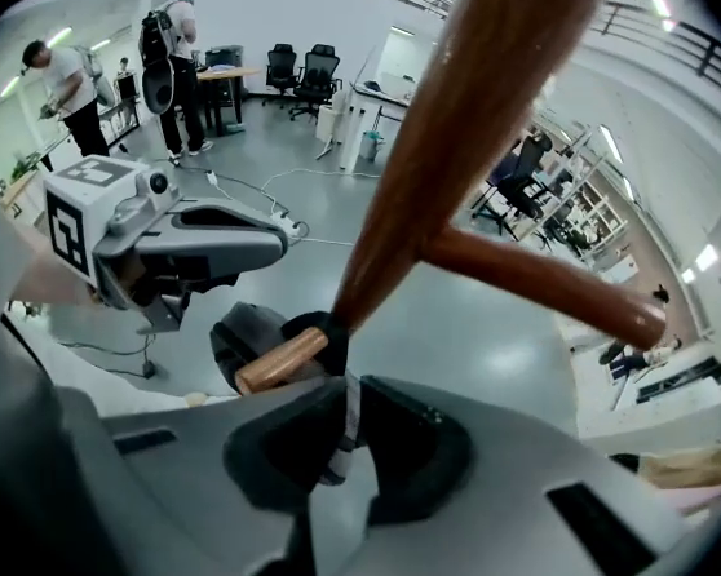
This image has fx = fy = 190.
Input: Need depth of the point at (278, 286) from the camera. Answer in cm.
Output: About 105.3 centimetres
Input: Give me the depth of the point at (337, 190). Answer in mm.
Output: About 1644 millimetres
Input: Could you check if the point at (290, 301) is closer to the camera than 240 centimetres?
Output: Yep
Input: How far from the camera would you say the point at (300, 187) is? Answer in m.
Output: About 1.525 metres
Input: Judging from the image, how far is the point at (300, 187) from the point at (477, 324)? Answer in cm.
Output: About 184.3 centimetres
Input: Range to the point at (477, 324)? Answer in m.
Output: About 1.390 metres
